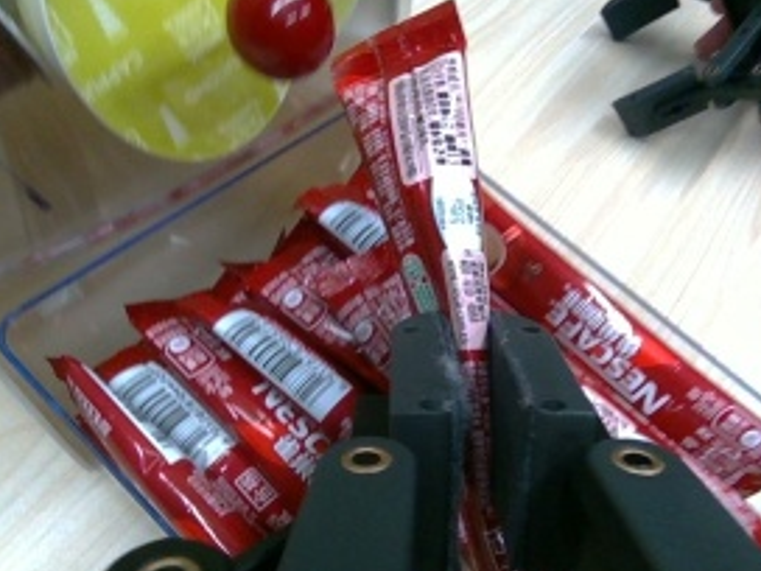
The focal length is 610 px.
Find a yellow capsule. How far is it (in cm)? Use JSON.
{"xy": [155, 71], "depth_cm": 10.8}
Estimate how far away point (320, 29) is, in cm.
9.8
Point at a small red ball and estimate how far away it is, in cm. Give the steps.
Pixel: (281, 26)
Edge pixels: (230, 33), (334, 33)
Apparent size = 334 - 230 = 104 px
Actual size ≈ 1.7 cm
Depth = focal length × actual size / apparent size = 610 × 1.7 / 104 = 10.0 cm
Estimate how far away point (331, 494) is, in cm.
6.5
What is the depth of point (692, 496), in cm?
6.3
